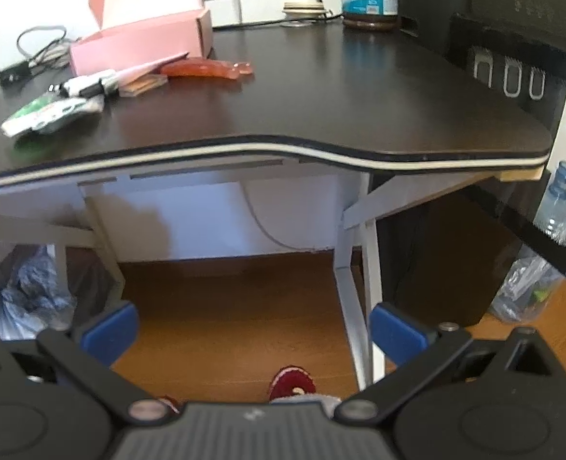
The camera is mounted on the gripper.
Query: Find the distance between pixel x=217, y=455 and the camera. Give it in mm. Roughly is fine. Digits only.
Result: 45
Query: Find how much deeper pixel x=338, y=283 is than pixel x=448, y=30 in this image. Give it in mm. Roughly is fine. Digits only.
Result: 652
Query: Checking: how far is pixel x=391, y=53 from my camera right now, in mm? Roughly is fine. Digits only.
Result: 397
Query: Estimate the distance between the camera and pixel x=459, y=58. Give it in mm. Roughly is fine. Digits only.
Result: 420
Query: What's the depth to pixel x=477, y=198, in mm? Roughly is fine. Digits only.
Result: 497
